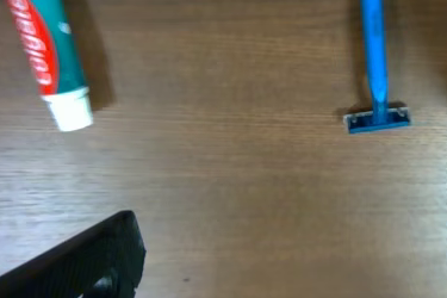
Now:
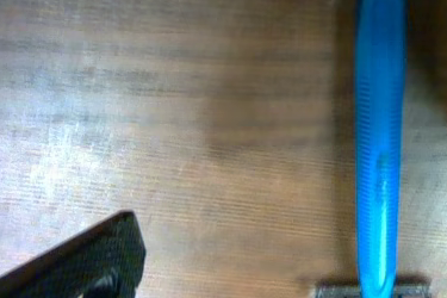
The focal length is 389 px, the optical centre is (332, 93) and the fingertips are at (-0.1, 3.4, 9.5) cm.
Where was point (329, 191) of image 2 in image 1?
[349, 51]
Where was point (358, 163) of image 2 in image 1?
[363, 22]
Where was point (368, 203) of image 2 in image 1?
[370, 38]
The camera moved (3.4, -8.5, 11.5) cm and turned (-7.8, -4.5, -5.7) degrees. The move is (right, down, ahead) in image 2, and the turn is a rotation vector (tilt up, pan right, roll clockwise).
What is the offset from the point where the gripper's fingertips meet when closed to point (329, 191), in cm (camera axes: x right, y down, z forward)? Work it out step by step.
Match in image 1: (349, 51)
Lens distortion: small
Without the rotation = (349, 51) rotated by (7.8, 4.5, 5.7) degrees = (387, -1)
Parallax in y = -1 − 191 = -192 px
Pixels from centre = -1 − 93 = -94 px
Depth = (focal length × move down − pixels from centre × move ahead) / parallax = (389 × (-8.5) − (-94) × 11.5) / (-192) = (-3306.5 − (-1081)) / (-192) = -2225.5 / (-192) = 11.6 cm
Right of the camera = (x − centre x) × depth / focal length = (329 − 332) × 11.6 / 389 = -0.1 cm
Down from the camera = (y − centre y) × depth / focal length = (191 − 93) × 11.6 / 389 = 2.9 cm
Offset = (right, down, depth) − fingertips = (-0.1, 2.9, 11.6) − (-0.1, 3.4, 9.5) = (0.0, -0.5, 2.1) cm
Is that point where the fingertips would close? no
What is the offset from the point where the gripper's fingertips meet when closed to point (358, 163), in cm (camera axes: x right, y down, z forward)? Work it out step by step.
Match in image 1: (363, 22)
Lens distortion: small
Without the rotation = (363, 22) rotated by (7.8, 4.5, 5.7) degrees = (406, -30)
Parallax in y = -30 − 163 = -193 px
Pixels from centre = -30 − 93 = -123 px
Depth = (focal length × move down − pixels from centre × move ahead) / parallax = (389 × (-8.5) − (-123) × 11.5) / (-193) = (-3306.5 − (-1414.5)) / (-193) = -1892 / (-193) = 9.8 cm
Right of the camera = (x − centre x) × depth / focal length = (358 − 332) × 9.8 / 389 = 0.7 cm
Down from the camera = (y − centre y) × depth / focal length = (163 − 93) × 9.8 / 389 = 1.8 cm
Offset = (right, down, depth) − fingertips = (0.7, 1.8, 9.8) − (-0.1, 3.4, 9.5) = (0.8, -1.6, 0.3) cm
Is that point where the fingertips would close? maybe
